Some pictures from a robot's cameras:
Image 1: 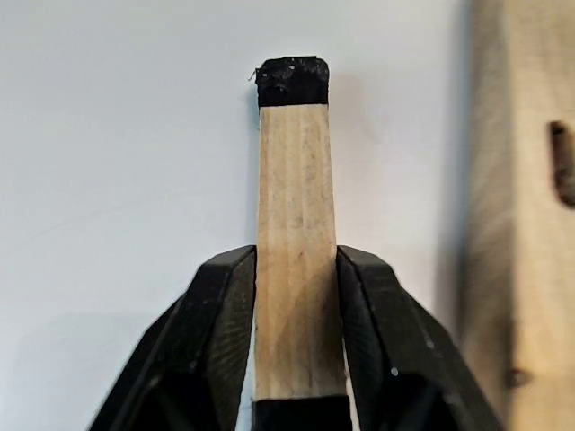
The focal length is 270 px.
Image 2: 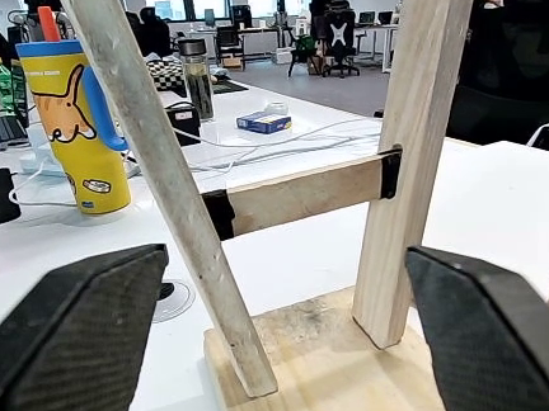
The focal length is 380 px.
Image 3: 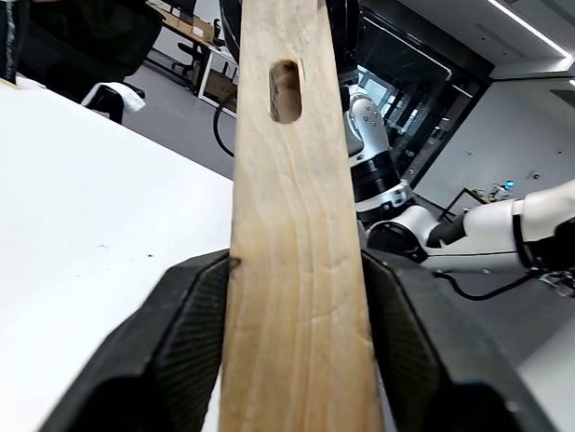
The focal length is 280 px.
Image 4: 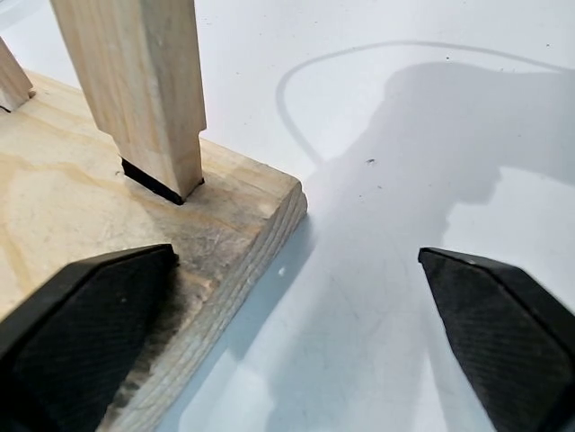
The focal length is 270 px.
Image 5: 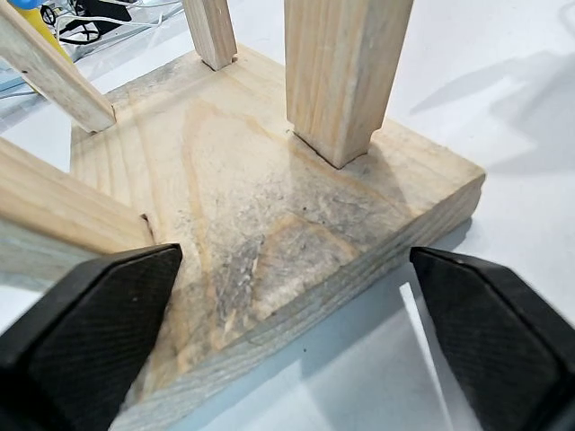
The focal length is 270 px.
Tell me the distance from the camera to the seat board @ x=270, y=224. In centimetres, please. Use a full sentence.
The estimated depth of the seat board @ x=270, y=224 from the camera is 9.7 centimetres.
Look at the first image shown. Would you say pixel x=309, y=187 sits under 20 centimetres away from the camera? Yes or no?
Yes
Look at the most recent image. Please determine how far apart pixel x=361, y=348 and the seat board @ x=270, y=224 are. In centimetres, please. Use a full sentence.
The direct distance between pixel x=361, y=348 and the seat board @ x=270, y=224 works out to 5.5 centimetres.
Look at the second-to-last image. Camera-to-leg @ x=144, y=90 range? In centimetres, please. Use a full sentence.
The distance between the lens and the leg @ x=144, y=90 is 7.7 centimetres.
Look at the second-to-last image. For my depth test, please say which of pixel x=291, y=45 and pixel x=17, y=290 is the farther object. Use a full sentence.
Out of pixel x=291, y=45 and pixel x=17, y=290, the one further from the camera is pixel x=291, y=45.
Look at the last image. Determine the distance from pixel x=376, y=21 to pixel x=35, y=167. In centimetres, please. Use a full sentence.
Pixel x=376, y=21 and pixel x=35, y=167 sit about 11.4 centimetres from each other.
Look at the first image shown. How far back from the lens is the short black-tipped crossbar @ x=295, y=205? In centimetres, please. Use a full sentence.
The distance from the camera to the short black-tipped crossbar @ x=295, y=205 is 9.6 centimetres.
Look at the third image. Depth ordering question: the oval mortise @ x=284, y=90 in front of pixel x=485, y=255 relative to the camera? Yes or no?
Yes
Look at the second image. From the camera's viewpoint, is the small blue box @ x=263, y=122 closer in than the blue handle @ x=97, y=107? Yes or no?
No
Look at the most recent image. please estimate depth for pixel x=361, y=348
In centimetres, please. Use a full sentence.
Pixel x=361, y=348 sits 9.6 centimetres from the camera.
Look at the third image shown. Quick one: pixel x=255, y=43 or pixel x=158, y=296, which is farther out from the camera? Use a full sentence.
Between pixel x=158, y=296 and pixel x=255, y=43, the more distant from the lens is pixel x=255, y=43.
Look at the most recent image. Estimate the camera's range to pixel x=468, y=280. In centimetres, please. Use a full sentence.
The camera sees pixel x=468, y=280 at a depth of 6.8 centimetres.
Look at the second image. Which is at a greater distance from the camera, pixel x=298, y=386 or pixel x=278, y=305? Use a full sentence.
Between pixel x=298, y=386 and pixel x=278, y=305, the object deeper in the scene is pixel x=278, y=305.
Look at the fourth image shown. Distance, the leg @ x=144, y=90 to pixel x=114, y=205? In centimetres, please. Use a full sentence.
From the leg @ x=144, y=90 to pixel x=114, y=205 it is 5.0 centimetres.
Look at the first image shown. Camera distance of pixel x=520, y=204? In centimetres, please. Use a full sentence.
The distance between the lens and pixel x=520, y=204 is 9.0 centimetres.
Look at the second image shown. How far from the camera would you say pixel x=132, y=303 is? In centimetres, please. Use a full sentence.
Along the camera's viewing axis, pixel x=132, y=303 is 8.1 centimetres out.
